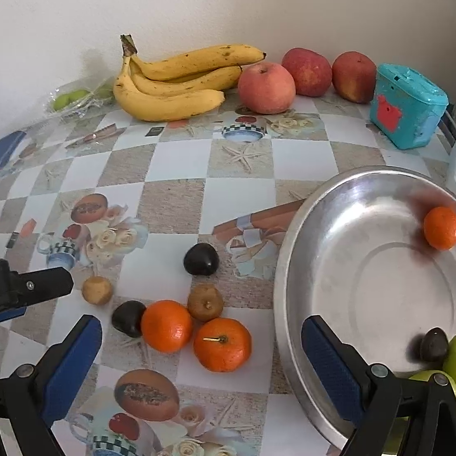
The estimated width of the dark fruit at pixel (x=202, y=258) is 2.6 cm.
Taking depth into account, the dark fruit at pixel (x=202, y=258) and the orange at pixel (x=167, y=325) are 5.6 cm apart.
